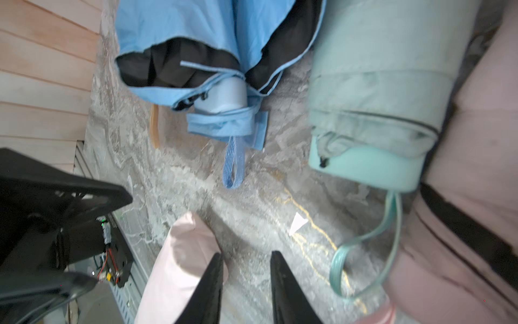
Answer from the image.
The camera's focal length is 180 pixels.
In the eye-in-hand camera, how far vertically is the blue umbrella near (191, 44) from the gripper's approach line (cm)?
Up: 9.8 cm.
how much further forward from the jaw tips to the blue umbrella near (191, 44)
(Unit: cm)
Approximately 7.5 cm.
Relative to my gripper, is the blue umbrella near (191, 44) on the left or the right?
Left.
